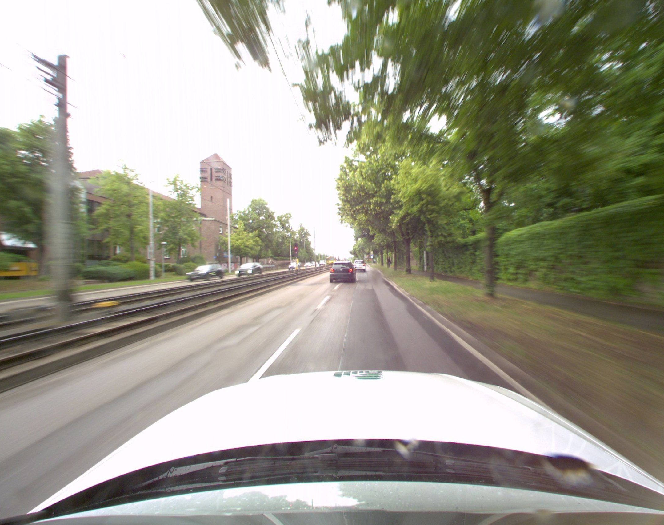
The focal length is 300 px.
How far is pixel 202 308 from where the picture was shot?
920cm

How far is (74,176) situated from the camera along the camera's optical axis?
8962mm

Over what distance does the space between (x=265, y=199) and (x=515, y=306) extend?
64581 millimetres

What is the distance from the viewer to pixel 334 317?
7.78 m

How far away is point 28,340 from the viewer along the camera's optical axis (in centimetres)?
672

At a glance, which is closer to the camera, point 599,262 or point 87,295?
point 599,262

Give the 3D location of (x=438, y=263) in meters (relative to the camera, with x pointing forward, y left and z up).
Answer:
(25.57, -9.45, -0.08)

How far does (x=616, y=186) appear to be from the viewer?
42.2 ft

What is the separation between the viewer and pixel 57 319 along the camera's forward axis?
850 centimetres

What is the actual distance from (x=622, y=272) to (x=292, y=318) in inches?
364

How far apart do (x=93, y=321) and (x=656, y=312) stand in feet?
44.5

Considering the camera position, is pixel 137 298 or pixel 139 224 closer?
pixel 137 298

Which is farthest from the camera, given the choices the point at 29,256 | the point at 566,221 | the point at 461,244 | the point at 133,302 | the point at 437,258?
the point at 29,256

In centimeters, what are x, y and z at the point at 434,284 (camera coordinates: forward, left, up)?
(1354, -477, -103)

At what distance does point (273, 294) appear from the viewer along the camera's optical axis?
1369 centimetres

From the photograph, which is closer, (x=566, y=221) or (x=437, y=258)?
(x=566, y=221)

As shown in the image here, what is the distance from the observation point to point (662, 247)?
6456 millimetres

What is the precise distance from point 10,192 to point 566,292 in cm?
3402

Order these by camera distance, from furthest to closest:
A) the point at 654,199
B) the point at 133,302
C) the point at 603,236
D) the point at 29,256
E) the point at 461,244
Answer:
the point at 29,256
the point at 461,244
the point at 133,302
the point at 603,236
the point at 654,199

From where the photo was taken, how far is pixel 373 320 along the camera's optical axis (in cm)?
723

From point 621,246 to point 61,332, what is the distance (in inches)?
571

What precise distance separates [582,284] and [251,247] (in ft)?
171

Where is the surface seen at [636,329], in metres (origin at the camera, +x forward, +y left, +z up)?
(4.91, -5.39, -1.18)
